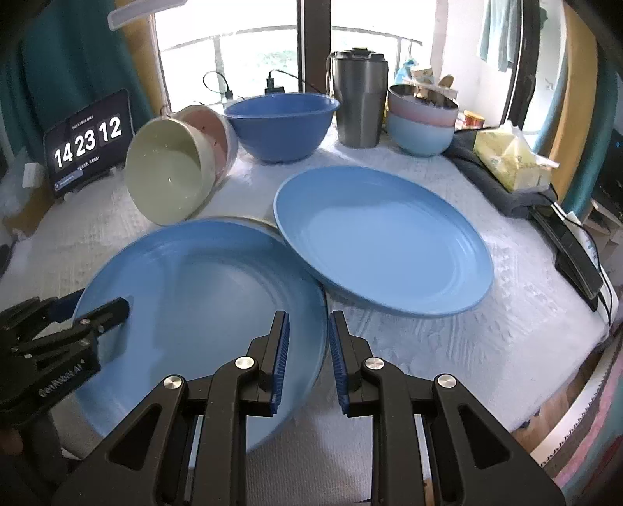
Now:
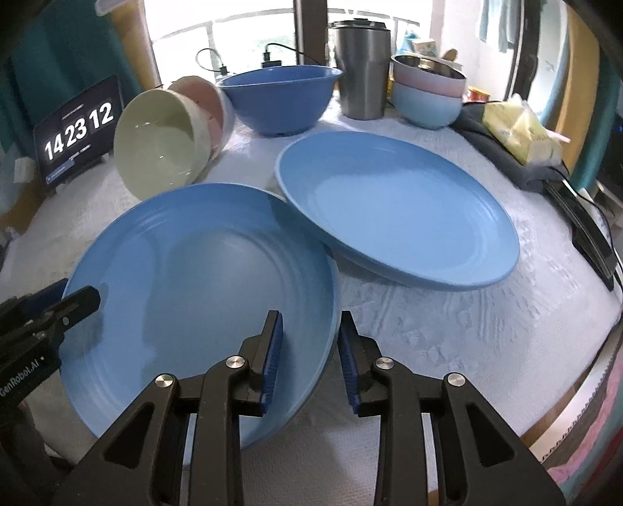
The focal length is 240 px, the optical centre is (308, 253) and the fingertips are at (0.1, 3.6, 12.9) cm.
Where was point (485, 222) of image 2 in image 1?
[464, 252]
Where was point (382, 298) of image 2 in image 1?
[360, 320]
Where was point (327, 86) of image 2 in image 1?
[325, 118]
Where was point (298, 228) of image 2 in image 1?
[291, 257]
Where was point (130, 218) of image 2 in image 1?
[146, 243]
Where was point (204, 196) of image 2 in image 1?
[210, 230]
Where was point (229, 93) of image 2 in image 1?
[233, 122]
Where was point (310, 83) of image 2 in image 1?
[309, 116]
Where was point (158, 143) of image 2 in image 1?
[166, 166]
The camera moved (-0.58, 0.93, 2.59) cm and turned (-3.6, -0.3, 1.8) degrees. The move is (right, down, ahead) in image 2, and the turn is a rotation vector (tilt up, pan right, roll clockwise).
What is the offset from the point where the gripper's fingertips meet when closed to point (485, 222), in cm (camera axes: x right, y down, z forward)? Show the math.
Match in image 1: (464, 252)
Lens distortion: too large to triangulate
Depth by eye ~ 16.1 cm
Right of the camera ~ 15.0 cm
Down from the camera ~ -2.6 cm
From the fingertips = (right, down, depth) - fingertips = (15.0, -2.6, 16.1) - (0.1, 3.6, 12.9) = (14.9, -6.2, 3.2) cm
Between the fingers? no
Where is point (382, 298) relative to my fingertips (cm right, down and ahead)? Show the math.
Match in image 1: (360, 320)
Lens distortion: small
Corrected for the turn = (360, 320) rotated by (3.6, 0.3, -1.8) degrees = (362, 302)
Shift in x = 362 - 382 = -20 px
Pixels from centre = 362 - 308 = 54 px
Depth = (focal length * move right - pixels from centre * move ahead) / shift = (240 * (-0.58) - 54 * 2.59) / (-20) = (-139.2 - 139.86) / (-20) = -279.06 / (-20) = 14.0 cm
Right of the camera ~ 4.5 cm
Down from the camera ~ 2.7 cm
From the fingertips = (right, down, depth) - fingertips = (4.5, 2.7, 14.0) - (0.1, 3.6, 12.9) = (4.4, -0.9, 1.1) cm
Between the fingers? maybe
